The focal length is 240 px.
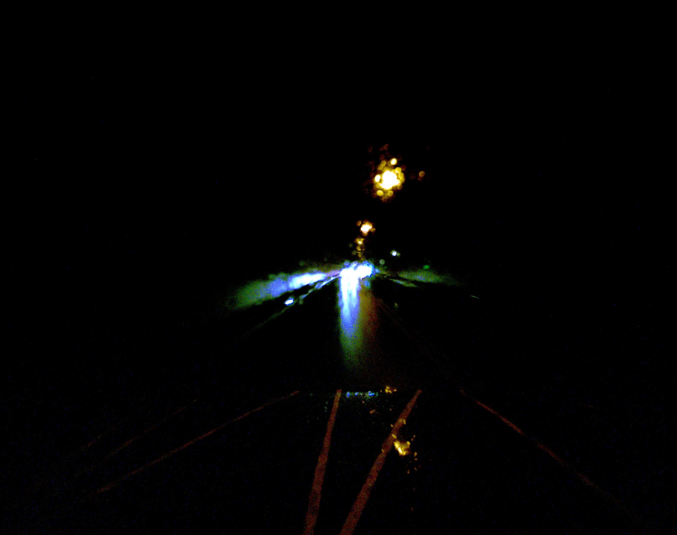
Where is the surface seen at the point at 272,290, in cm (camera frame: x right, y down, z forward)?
(-333, 97, 1164)

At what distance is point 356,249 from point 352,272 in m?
5.20

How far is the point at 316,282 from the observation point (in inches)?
976

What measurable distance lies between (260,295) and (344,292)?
22.4 feet

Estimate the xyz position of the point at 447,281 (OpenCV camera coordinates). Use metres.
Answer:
(7.02, 0.75, 15.55)

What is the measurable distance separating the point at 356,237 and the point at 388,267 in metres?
16.4

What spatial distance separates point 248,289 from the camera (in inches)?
357

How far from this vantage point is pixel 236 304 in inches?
305

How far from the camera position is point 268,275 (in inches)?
454

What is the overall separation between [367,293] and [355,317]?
7.54 m

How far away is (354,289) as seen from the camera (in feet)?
60.3

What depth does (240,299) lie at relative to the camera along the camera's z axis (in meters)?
8.18

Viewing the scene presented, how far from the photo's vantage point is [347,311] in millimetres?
9203

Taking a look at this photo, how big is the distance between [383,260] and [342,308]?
39.9 m

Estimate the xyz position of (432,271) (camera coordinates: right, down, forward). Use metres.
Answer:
(7.18, 0.08, 18.34)

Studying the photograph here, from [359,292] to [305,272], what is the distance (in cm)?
765

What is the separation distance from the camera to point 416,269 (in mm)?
22877

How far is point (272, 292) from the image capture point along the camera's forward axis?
11519mm
